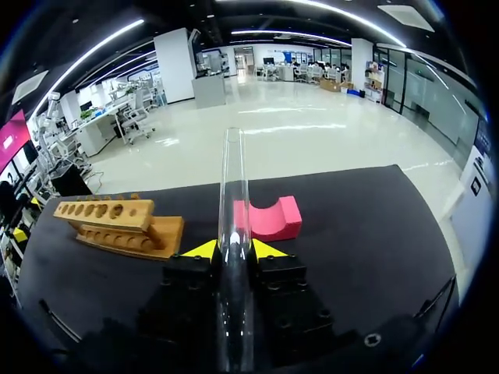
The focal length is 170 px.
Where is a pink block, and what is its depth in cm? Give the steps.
Pixel: (273, 220)
Endpoints: (272, 205), (279, 240)
Apparent span = sqrt((279 - 272)^2 + (240 - 205)^2) = 36 px
Physical span: about 4.5 cm
Depth = focal length * physical span / apparent span = 170 * 4.5 / 36 = 21.2 cm
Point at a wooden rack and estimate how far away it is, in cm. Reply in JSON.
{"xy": [118, 222], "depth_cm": 13.2}
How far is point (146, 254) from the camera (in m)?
0.180
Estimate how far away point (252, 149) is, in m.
1.957
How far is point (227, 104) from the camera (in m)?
3.551
